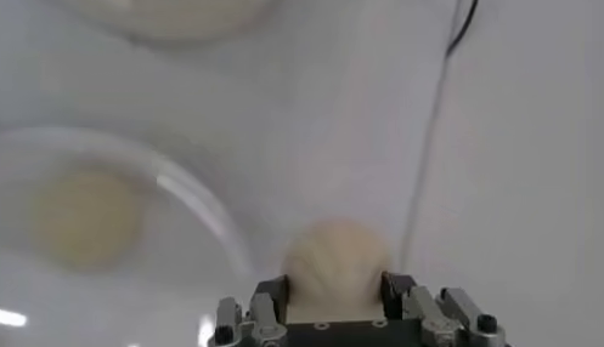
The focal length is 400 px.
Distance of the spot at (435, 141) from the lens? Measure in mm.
approximately 539 mm
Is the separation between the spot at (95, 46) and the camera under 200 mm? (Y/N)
N
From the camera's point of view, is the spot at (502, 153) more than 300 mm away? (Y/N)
Y
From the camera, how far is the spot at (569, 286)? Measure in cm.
approximately 61.9 cm
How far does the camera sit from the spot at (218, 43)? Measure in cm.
approximately 43.3 cm
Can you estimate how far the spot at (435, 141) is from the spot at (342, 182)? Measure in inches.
approximately 6.2 in
